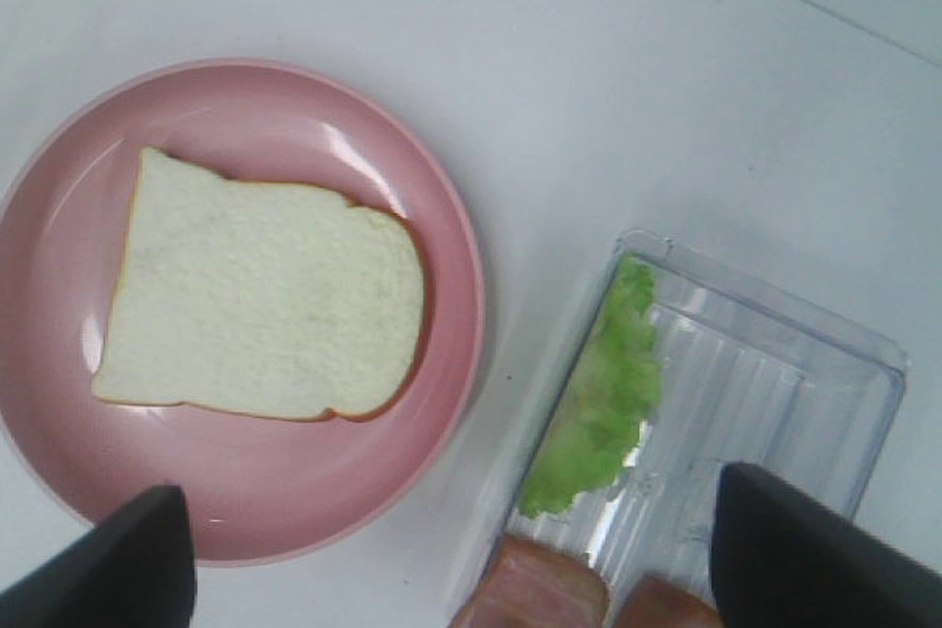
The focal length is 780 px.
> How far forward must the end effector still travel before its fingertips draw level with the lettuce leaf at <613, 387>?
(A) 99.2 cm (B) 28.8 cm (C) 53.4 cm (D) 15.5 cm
(D) 15.5 cm
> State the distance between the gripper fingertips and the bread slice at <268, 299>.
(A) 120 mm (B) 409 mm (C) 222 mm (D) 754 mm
(C) 222 mm
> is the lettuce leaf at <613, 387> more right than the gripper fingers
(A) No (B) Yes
(B) Yes
